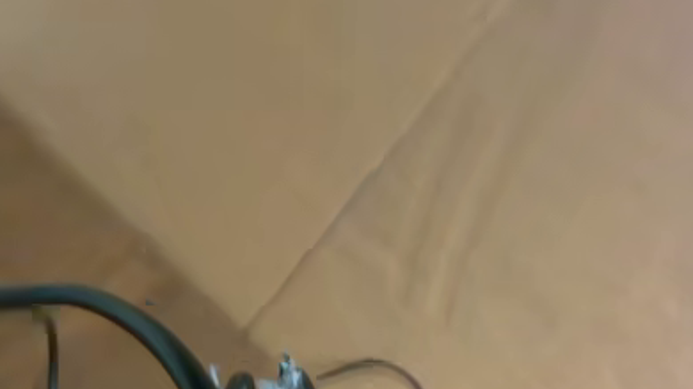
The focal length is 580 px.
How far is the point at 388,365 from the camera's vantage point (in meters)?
0.48

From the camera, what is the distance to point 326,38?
0.41 m

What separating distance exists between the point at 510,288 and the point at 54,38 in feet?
1.43

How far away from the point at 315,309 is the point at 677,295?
0.25 metres

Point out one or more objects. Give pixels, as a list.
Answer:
- thin black cable (111, 304)

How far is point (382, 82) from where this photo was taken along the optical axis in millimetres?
403

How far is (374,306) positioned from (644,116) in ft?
0.75

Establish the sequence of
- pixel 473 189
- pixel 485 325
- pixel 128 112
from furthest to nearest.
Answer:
pixel 128 112, pixel 485 325, pixel 473 189

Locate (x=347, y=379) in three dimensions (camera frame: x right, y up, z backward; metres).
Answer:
(0.000, -0.161, -0.501)

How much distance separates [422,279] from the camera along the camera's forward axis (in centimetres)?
44.7

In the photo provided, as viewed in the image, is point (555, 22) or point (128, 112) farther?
point (128, 112)

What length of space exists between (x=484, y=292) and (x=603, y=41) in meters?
0.18

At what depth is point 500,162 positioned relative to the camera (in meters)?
0.39

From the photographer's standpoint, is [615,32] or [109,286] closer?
[615,32]

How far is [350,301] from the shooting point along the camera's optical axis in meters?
0.48

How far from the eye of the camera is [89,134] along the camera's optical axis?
1.687ft

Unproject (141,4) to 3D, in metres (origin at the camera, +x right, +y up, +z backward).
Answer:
(-0.165, 0.154, -0.452)

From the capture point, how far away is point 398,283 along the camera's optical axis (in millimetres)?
455
